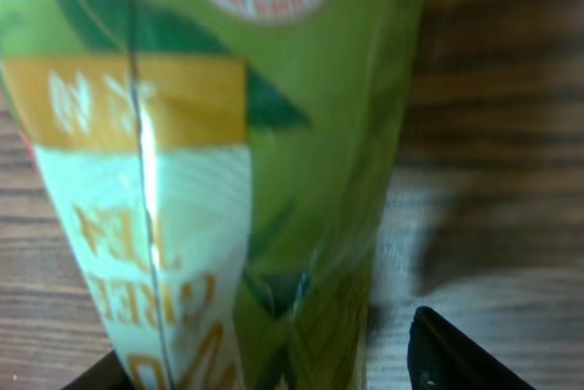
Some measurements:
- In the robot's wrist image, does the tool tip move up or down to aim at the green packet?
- up
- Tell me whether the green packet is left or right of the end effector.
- left
